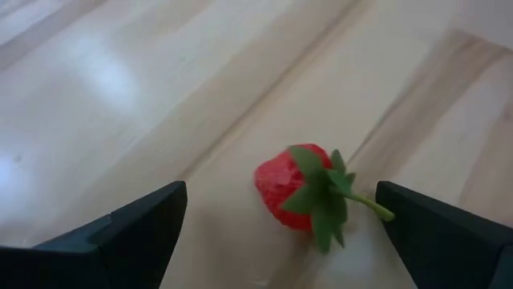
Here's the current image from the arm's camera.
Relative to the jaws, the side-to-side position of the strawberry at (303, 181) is 0.6 cm right.
